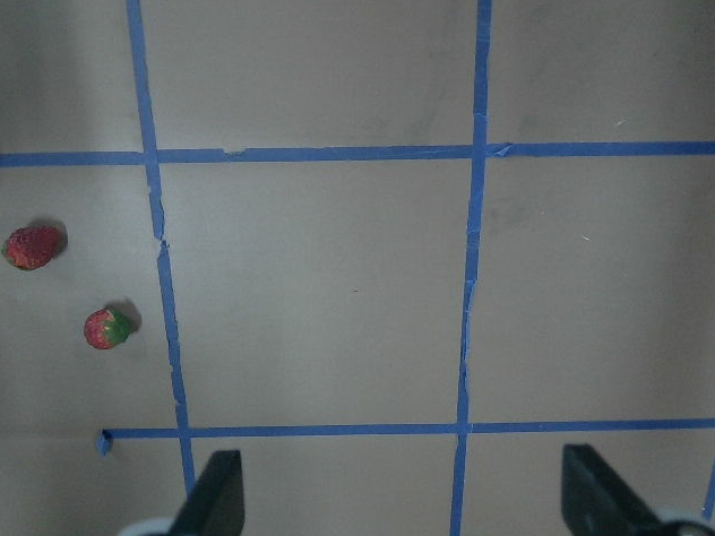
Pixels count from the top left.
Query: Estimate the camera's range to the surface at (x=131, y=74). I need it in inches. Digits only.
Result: 14.6
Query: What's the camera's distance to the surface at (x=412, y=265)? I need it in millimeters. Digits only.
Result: 413
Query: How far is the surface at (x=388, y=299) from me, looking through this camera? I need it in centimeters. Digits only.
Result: 42.1
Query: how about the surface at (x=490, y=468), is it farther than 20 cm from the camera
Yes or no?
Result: Yes
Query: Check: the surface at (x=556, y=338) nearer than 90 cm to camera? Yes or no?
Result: Yes
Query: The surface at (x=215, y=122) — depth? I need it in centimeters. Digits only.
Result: 38.1
